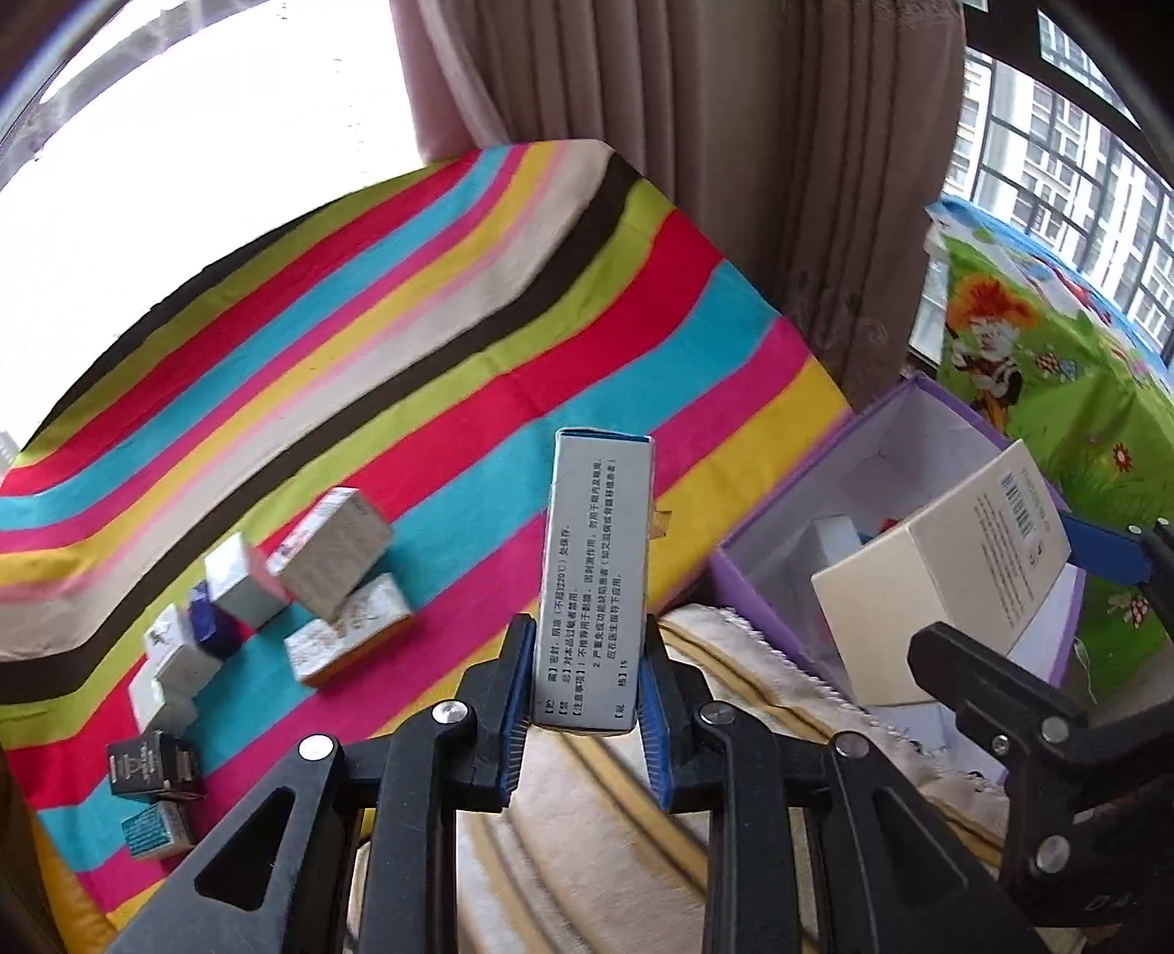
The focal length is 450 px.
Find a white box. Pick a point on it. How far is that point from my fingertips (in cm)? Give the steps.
Where the fingertips would meet: at (578, 626), depth ≈ 13.1 cm
White box: at (588, 647), depth ≈ 9.8 cm
Ahead = object depth - fingertip depth = 9.8 - 13.1 = -3.3 cm
Right of the fingertips ≈ 0.2 cm
Down from the fingertips ≈ -0.4 cm
Straight-line distance = √(ahead² + right² + down²) = √((-3.3)² + 0.2² + (-0.4)²) = 3.3 cm
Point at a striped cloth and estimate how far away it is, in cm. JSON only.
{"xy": [405, 346], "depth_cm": 39.3}
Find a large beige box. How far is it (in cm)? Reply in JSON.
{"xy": [952, 564], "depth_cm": 8.4}
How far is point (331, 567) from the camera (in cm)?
21.8
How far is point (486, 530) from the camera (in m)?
0.266
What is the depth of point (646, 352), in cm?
35.3
